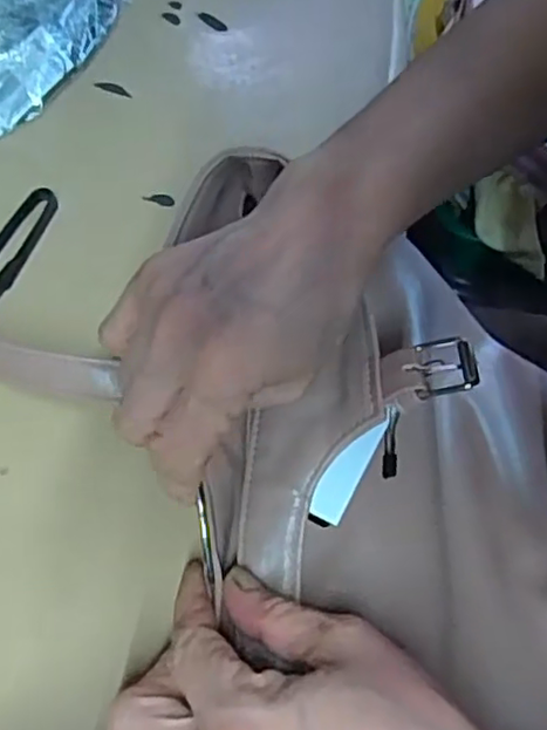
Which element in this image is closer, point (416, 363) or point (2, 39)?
point (416, 363)

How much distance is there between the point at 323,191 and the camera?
28.1 cm

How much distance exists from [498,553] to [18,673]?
0.215 metres

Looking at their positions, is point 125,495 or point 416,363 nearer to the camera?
point 416,363

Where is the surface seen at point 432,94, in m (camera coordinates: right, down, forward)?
(0.070, -0.120, 0.305)

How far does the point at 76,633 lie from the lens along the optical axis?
298mm

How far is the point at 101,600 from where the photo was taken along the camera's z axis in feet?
0.996

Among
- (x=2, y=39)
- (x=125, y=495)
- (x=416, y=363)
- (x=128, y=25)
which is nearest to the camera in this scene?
(x=416, y=363)

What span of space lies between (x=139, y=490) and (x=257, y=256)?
0.410 feet

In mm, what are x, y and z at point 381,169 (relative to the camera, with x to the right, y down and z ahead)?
(43, -80, 285)

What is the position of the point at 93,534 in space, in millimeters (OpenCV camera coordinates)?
(-78, 71, 318)

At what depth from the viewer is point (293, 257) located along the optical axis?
26.8cm

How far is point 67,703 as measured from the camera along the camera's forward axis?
0.286 m

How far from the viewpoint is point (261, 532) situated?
0.306m

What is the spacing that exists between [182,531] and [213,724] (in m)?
0.099

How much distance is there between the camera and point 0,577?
0.308 m

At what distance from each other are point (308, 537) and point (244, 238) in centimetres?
12.8

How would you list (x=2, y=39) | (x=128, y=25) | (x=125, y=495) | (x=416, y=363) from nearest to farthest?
(x=416, y=363), (x=125, y=495), (x=2, y=39), (x=128, y=25)

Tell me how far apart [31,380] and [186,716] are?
0.498 ft

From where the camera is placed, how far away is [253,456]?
31.7cm

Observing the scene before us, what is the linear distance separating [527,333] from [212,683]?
1.108 feet

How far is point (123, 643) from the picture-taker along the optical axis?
0.297 meters

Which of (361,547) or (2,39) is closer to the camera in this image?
(361,547)
